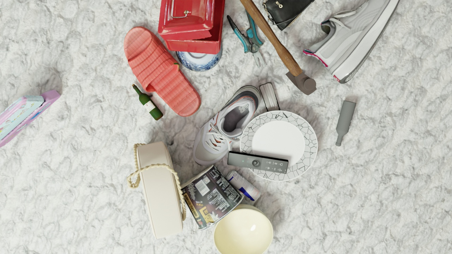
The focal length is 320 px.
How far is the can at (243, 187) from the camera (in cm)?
83.2
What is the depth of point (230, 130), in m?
0.71
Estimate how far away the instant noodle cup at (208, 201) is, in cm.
79.4
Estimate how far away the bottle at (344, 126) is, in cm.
79.6
